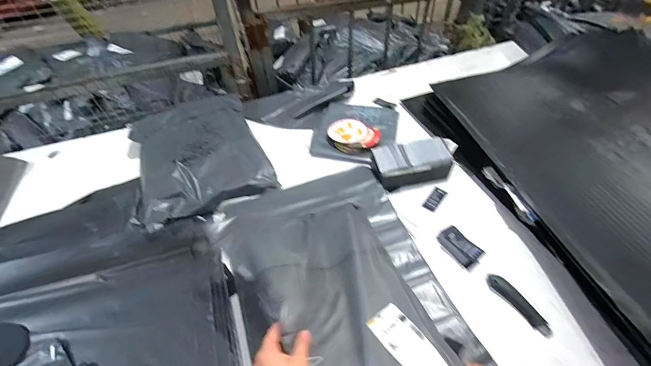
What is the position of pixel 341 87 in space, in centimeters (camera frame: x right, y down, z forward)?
(5.9, -35.0, 112.7)

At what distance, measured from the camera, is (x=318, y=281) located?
0.548m

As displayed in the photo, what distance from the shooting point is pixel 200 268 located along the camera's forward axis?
73.4 cm

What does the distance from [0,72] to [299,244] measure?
197.9 centimetres

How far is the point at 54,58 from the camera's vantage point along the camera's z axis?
5.535ft

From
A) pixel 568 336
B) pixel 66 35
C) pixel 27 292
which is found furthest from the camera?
pixel 66 35

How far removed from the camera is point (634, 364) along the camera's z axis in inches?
21.77

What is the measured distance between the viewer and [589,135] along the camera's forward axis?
2.923 feet

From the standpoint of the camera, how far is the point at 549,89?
982mm

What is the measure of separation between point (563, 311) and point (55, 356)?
1.041 metres

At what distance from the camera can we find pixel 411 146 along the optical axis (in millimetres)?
870

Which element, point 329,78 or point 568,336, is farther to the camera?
point 329,78

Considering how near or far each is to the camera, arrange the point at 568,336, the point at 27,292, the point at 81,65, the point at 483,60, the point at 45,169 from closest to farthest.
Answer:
the point at 568,336 < the point at 27,292 < the point at 45,169 < the point at 483,60 < the point at 81,65

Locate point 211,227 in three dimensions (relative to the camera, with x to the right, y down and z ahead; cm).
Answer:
(-22.1, 8.7, 60.1)

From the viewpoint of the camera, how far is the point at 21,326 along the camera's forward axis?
0.654 m

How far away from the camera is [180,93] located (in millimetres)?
1674

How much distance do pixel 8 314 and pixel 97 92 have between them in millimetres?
1230

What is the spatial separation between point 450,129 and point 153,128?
943mm

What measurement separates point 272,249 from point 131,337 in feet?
1.204

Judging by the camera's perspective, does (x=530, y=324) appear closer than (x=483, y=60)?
Yes

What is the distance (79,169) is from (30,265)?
1.092ft

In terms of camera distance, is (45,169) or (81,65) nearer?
(45,169)

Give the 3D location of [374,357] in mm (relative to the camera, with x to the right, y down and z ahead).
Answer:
(71, 252, 446)
